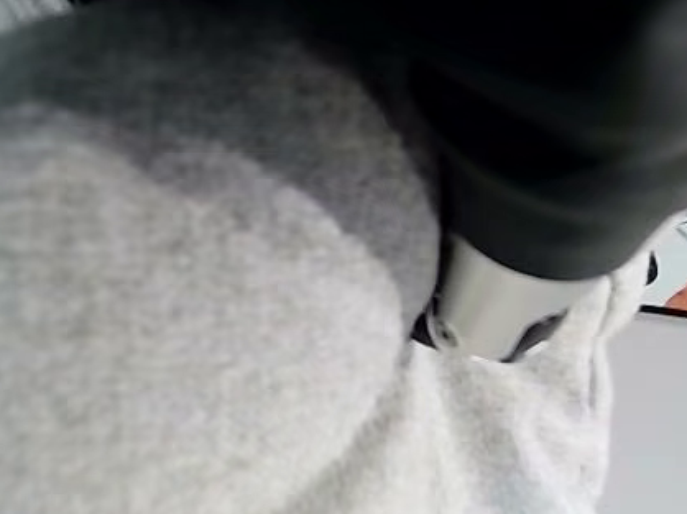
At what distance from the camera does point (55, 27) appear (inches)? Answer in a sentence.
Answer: In this image, the depth of point (55, 27) is roughly 2.6 in.
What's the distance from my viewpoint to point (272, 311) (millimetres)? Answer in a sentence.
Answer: The camera is separated from point (272, 311) by 69 mm.
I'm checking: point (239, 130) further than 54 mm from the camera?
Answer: Yes
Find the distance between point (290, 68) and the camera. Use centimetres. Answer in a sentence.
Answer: Point (290, 68) sits 7.5 cm from the camera.
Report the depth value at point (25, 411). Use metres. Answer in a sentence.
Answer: Point (25, 411) appears at a camera distance of 0.053 m.
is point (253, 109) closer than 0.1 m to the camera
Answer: Yes
